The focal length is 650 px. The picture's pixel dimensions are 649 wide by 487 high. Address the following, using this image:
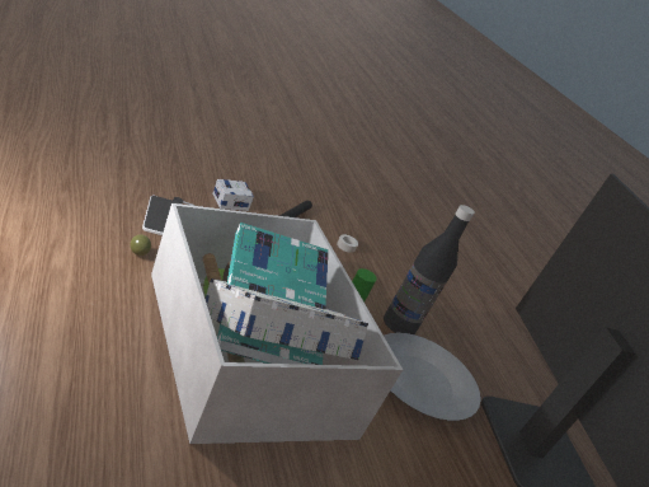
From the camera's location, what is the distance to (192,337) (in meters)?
0.991

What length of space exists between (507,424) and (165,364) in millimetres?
656

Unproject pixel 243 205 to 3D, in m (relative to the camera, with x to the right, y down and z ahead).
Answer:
(-0.197, -0.093, 1.567)

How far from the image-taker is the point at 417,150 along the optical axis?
236.5 cm

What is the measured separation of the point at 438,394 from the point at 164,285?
1.846ft

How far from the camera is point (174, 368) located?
3.470ft

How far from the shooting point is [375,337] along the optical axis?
3.548ft

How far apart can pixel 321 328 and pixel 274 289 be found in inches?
4.66

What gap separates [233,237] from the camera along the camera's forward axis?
4.108ft

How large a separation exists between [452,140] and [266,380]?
1866 mm

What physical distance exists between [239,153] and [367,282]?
0.668m

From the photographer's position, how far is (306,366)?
0.940 metres

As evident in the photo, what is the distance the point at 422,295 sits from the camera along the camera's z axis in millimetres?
1343

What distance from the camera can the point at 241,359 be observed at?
1022 millimetres

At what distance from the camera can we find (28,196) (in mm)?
1299

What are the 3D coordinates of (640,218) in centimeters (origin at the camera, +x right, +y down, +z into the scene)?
(52.5, -4.2, 116.4)

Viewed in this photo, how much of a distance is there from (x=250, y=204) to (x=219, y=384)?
74.0cm

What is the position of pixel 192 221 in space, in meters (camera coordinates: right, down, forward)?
(-0.247, -0.040, 1.196)
